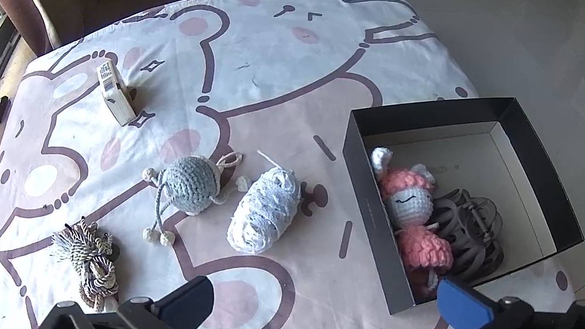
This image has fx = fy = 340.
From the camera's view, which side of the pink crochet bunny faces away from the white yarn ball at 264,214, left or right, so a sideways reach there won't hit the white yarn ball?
Right.
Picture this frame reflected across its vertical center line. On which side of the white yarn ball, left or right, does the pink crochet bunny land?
Left.
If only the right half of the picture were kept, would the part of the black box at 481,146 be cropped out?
No.
